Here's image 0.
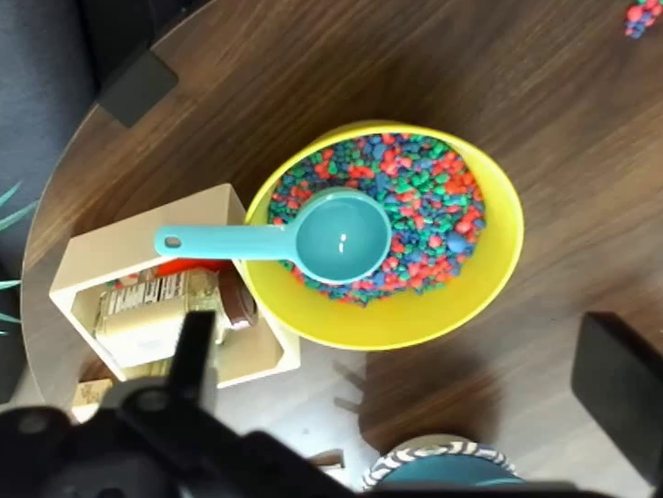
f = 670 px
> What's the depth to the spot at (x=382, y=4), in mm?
395
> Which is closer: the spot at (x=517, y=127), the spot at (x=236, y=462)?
spot at (x=236, y=462)
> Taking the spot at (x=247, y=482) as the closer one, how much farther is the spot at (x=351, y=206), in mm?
328
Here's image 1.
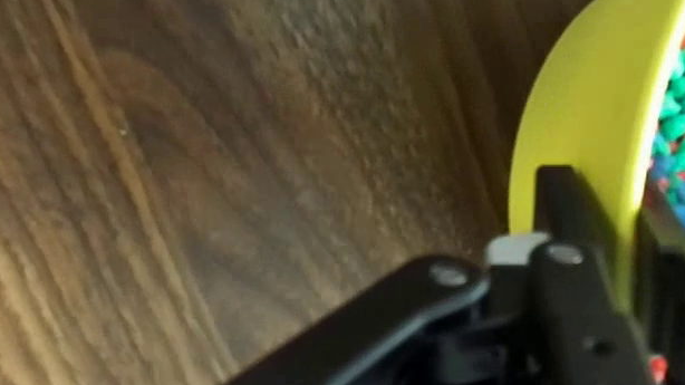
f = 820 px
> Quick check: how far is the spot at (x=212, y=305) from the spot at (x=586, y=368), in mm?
155
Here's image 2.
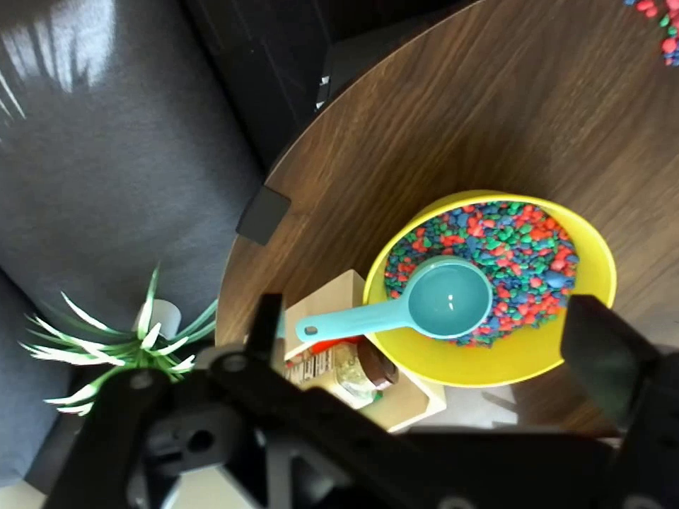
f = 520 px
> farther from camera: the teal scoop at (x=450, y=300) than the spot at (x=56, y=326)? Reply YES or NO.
NO
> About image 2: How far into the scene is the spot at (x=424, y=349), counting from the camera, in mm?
427
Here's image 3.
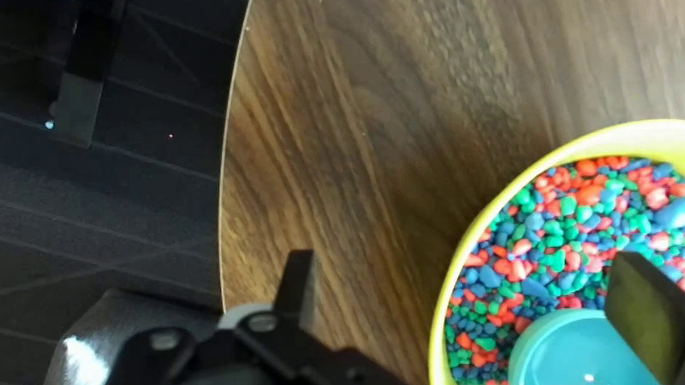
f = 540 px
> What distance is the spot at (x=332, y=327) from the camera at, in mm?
265
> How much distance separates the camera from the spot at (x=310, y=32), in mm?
238
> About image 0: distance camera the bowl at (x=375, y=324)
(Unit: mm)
477
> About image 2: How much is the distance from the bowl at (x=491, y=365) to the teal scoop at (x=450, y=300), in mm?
85
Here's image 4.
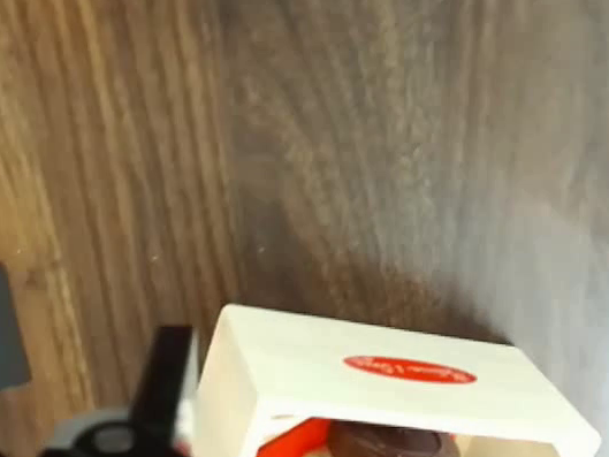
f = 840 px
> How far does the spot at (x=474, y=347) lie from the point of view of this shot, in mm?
352
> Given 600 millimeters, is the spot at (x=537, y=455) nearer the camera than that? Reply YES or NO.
YES
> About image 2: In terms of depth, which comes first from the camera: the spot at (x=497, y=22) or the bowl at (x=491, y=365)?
spot at (x=497, y=22)
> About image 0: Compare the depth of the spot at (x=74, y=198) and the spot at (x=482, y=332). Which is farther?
spot at (x=482, y=332)
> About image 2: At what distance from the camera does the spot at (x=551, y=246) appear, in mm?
377
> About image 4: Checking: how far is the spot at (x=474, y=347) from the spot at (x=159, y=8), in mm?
187
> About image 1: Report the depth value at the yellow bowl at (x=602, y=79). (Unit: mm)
165
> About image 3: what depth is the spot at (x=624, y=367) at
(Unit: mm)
215
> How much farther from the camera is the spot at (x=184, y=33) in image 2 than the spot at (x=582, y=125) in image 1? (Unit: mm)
946
